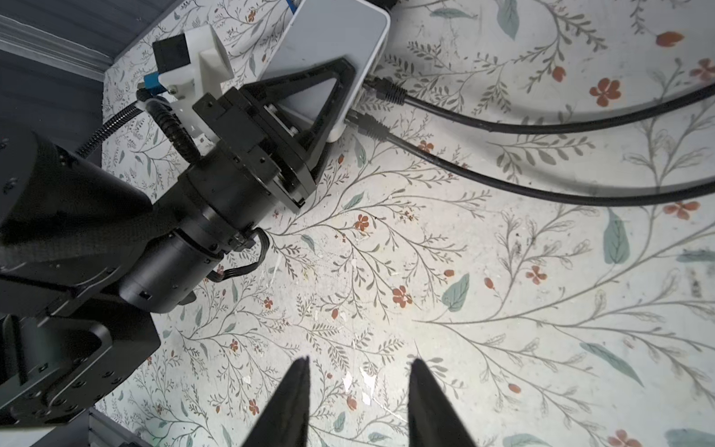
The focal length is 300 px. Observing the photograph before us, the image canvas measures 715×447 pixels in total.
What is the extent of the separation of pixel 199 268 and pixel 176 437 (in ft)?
1.422

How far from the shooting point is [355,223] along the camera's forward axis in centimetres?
30.6

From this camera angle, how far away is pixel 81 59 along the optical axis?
2.226ft

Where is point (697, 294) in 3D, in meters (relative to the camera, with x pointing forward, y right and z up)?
(0.175, 0.195, -0.038)

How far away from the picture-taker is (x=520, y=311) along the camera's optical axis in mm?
225

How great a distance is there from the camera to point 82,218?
0.149m

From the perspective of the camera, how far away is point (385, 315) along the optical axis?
0.287 metres

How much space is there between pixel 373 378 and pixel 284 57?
27.2 centimetres

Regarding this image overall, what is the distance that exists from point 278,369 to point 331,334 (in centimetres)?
9.3

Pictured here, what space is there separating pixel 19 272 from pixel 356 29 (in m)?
0.234

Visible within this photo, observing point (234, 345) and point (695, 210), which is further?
point (234, 345)

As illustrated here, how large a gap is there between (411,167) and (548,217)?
11.4 cm

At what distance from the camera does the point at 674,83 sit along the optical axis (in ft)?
0.582

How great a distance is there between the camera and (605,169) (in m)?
0.196

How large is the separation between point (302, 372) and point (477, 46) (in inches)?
10.18

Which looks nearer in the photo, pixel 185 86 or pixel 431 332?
pixel 185 86

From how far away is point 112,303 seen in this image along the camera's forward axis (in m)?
0.182

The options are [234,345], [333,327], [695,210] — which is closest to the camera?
[695,210]

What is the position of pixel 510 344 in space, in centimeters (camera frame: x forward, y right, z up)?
(22.9, 11.4, -8.4)

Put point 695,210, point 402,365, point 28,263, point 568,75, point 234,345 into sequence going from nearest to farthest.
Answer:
point 28,263, point 695,210, point 568,75, point 402,365, point 234,345

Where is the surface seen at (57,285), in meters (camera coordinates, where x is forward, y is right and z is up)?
(0.151, -0.148, -0.028)

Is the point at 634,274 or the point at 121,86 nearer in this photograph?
the point at 634,274

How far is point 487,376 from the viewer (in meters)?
0.238
